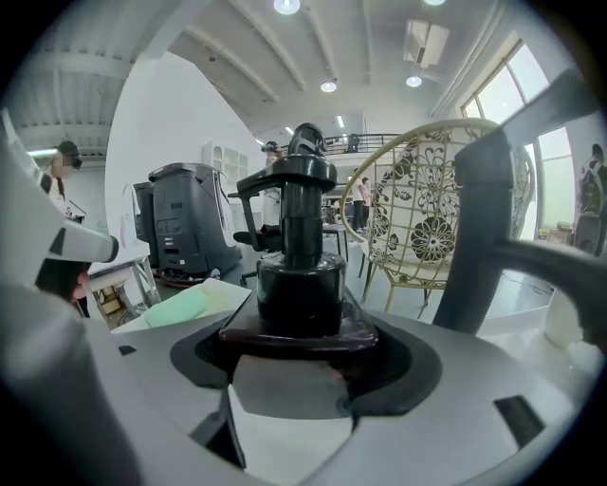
Q1. From where this photo was taken, how far away is the soap bar @ 178,307 (m)?
A1. Close to 0.15 m.

Q2. Need the closer of the spot at pixel 333,130 and the spot at pixel 226,196 to the camera.
A2. Pretty sure it's the spot at pixel 226,196.

Q3. What's the distance from my viewpoint to the spot at pixel 289,253 (m)?
A3. Approximately 0.08 m.

Q4. Estimate depth: the bottle @ 300,275. Use m.
A4. Approximately 0.07 m.

Q5. Can you see whether the spot at pixel 339,128 or the spot at pixel 378,125 is farther from the camera?
A5. It's the spot at pixel 339,128.

Q6. distance the soap bar @ 178,307 and the bottle @ 300,275
Use m.
A6. I get 0.20 m.

